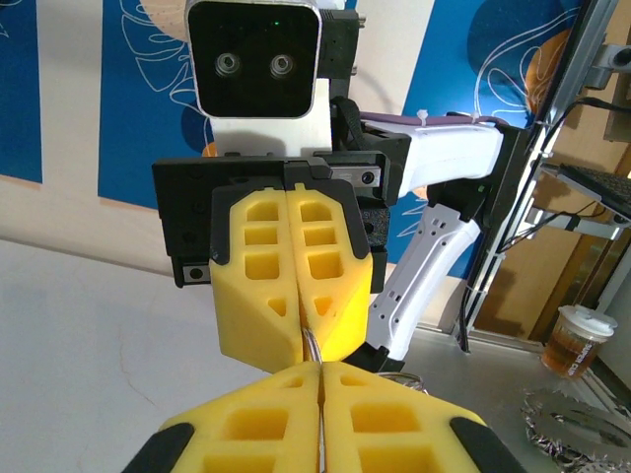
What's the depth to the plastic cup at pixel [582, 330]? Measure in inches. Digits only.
28.7
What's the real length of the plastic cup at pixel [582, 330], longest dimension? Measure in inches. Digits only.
5.6
